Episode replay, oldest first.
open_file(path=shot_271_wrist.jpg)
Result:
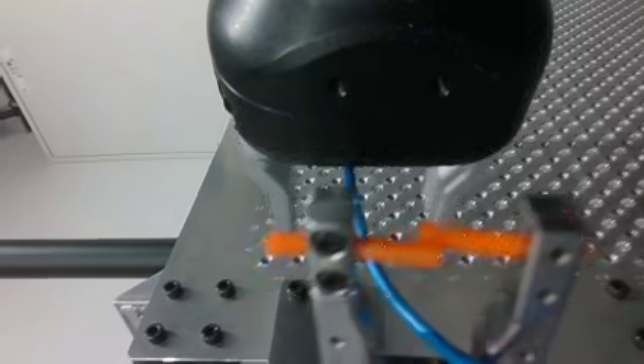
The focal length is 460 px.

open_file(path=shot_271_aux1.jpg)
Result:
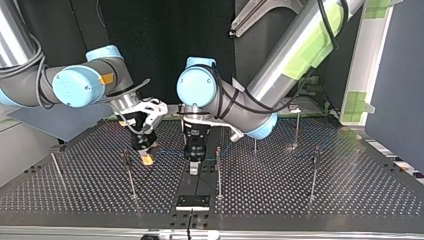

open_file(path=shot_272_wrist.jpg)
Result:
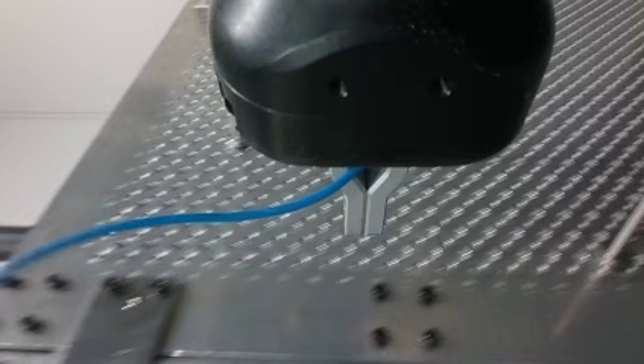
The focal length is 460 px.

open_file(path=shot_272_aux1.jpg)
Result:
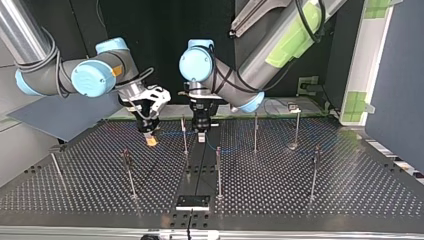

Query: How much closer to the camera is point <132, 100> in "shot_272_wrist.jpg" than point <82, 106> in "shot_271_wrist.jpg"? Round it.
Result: 1.1 m.
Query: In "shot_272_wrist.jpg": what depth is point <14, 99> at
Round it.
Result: 1.4 m.
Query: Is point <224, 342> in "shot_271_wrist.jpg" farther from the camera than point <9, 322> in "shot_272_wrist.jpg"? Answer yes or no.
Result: No.
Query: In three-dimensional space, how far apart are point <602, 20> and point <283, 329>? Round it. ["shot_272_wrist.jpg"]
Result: 0.6 m.
